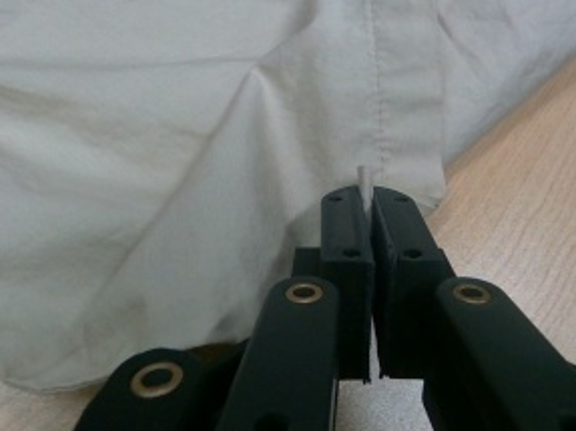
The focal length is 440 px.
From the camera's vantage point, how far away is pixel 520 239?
12.4 cm

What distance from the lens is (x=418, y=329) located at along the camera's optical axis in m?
0.077

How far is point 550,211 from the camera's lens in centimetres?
12.9

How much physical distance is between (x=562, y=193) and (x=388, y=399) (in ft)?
0.280

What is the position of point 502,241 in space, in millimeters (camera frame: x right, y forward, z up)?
(63, 123, -8)

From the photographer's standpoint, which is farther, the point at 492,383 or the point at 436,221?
the point at 436,221

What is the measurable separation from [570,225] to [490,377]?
99 mm

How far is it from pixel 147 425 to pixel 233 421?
1.1 cm

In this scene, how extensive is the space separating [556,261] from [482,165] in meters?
0.036

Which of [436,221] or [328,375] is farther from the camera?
[436,221]

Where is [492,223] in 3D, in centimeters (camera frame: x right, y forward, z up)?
(6.1, 12.6, -0.2)

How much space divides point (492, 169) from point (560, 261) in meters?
0.034

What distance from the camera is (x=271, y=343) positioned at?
62 mm

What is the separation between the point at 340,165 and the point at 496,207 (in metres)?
0.051

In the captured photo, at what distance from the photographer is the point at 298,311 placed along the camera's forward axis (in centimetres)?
6.9

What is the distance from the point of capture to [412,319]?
3.02 inches

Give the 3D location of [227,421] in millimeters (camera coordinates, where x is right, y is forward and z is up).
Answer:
(-7, 51, -24)

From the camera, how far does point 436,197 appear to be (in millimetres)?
115

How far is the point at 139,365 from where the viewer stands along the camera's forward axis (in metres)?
0.063

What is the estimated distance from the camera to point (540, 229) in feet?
0.414
